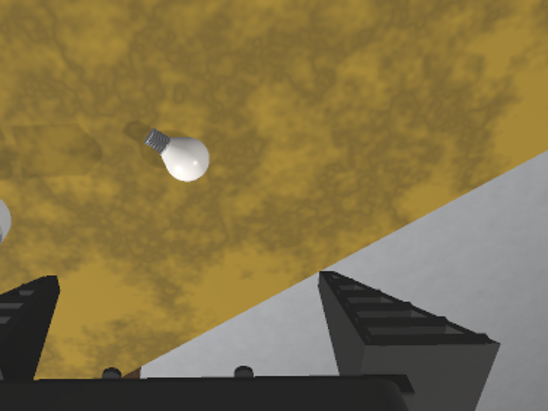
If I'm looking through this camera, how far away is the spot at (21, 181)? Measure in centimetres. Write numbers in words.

Twenty-four centimetres

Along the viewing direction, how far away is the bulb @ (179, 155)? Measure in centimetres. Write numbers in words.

Twenty-two centimetres

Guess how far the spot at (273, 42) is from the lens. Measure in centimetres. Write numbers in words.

Twenty-two centimetres

